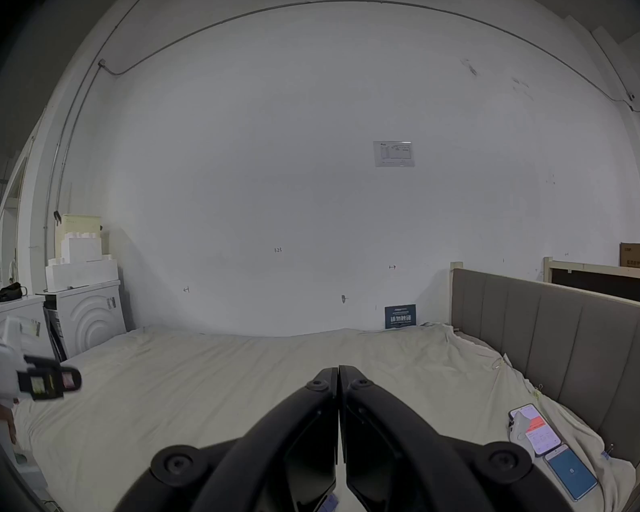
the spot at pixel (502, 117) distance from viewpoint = 106.6 centimetres
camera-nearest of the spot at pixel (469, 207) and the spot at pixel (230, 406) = the spot at pixel (230, 406)
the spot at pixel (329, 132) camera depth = 119.9 centimetres
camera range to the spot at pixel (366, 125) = 117.7 centimetres
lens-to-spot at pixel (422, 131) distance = 114.3 centimetres
